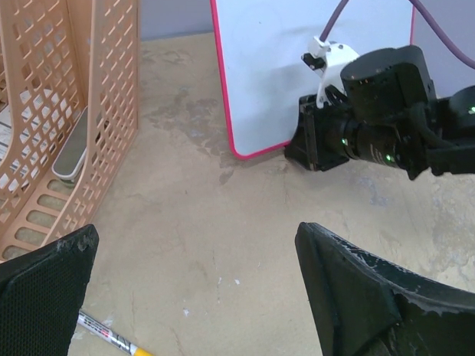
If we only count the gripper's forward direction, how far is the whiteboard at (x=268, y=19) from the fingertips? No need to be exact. 14 inches
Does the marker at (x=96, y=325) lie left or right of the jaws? left
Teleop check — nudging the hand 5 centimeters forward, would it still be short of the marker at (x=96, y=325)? no
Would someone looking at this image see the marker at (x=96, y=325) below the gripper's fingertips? yes
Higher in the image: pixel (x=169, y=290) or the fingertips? the fingertips
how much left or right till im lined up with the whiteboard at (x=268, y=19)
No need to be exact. 3 inches to the right
